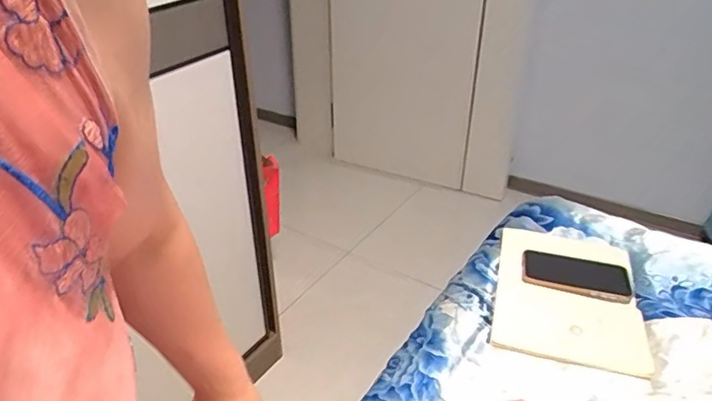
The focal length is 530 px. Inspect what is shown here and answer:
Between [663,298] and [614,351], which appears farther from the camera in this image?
[663,298]

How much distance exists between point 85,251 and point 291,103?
2.635 metres

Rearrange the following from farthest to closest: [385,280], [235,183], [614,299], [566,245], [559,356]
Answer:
[385,280] > [235,183] > [566,245] > [614,299] > [559,356]

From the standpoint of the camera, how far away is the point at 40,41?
0.162 metres

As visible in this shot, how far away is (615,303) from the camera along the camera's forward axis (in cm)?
91.5

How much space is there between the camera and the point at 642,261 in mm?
1030

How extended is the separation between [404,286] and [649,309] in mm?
1105

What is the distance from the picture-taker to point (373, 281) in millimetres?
2040

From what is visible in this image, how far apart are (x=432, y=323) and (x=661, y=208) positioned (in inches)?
83.08

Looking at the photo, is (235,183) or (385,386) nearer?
(385,386)

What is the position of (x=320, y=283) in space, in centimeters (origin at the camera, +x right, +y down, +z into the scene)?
(-15.0, 33.3, 209.8)

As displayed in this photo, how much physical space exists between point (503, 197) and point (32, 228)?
252.2cm

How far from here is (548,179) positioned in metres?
2.770

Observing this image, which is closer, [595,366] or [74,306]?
[74,306]

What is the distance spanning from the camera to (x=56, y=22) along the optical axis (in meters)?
0.167

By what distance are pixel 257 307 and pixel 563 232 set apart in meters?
0.742

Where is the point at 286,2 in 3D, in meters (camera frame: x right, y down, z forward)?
(-0.316, -0.872, 2.361)

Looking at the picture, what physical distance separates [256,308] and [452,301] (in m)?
0.643

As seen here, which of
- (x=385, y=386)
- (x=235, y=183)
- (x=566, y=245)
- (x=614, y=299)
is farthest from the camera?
(x=235, y=183)

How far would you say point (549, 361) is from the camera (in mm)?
796

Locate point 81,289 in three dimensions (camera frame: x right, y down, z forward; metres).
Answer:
(-0.109, 0.035, 0.197)

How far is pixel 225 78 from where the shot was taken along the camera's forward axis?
40.87 inches

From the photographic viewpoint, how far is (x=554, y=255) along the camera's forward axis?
3.285ft
